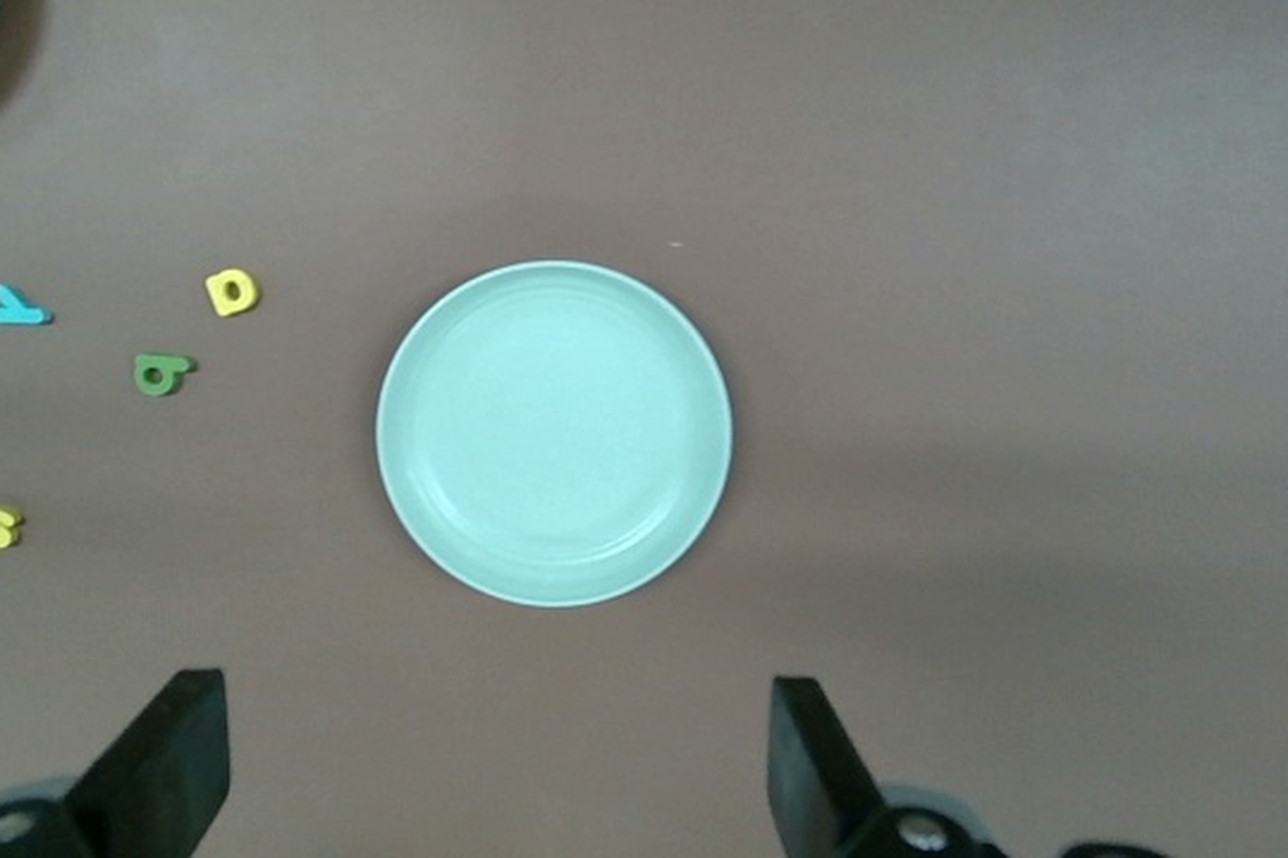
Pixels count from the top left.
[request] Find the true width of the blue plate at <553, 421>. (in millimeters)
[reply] 198 millimeters
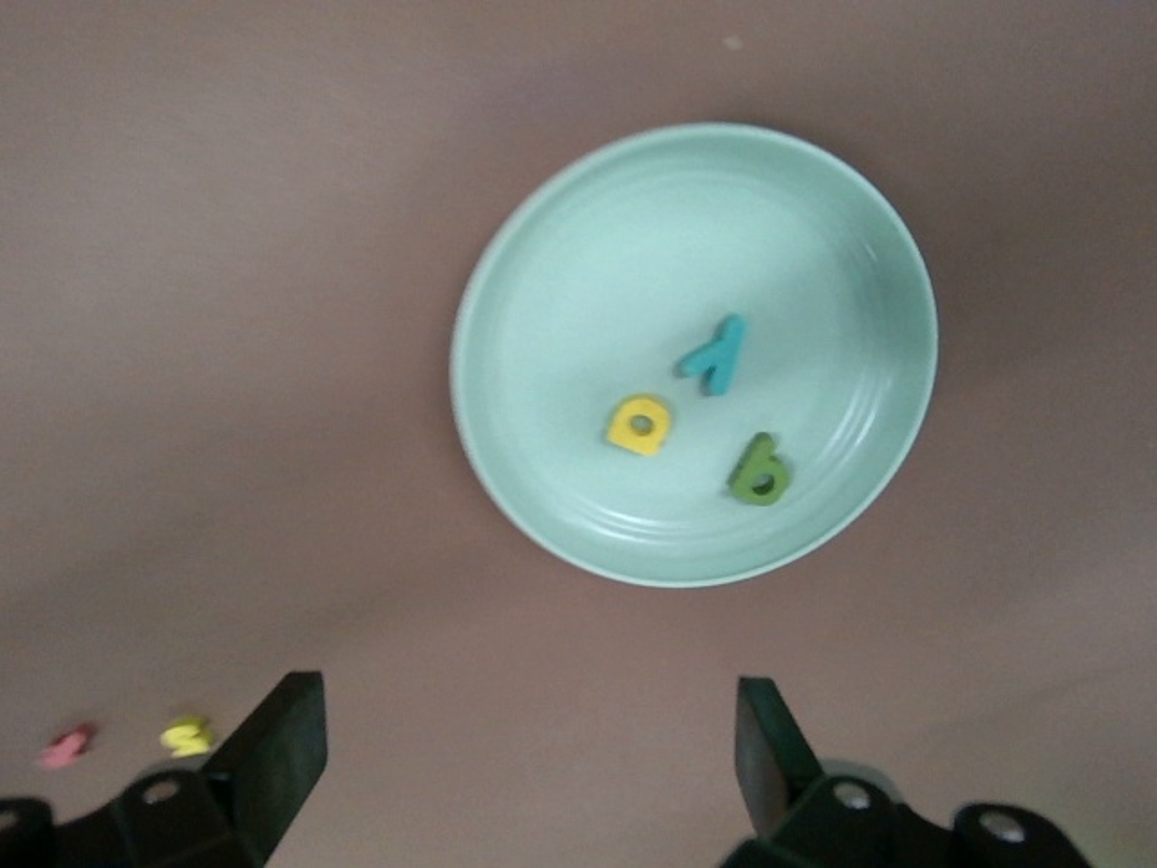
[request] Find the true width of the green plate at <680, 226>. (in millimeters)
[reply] 198 millimeters
